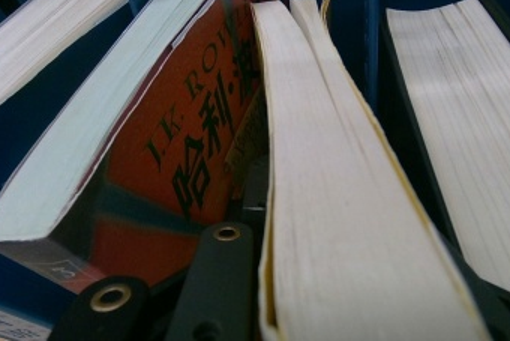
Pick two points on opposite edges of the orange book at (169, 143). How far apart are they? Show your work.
True size ≈ 5.9 cm
Edges: (87, 80), (233, 193)
Size in pixels = √((233 - 87)² + (193 - 80)²) = 185 px
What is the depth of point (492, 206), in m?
0.077
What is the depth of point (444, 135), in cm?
9.4
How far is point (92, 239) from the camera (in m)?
0.065
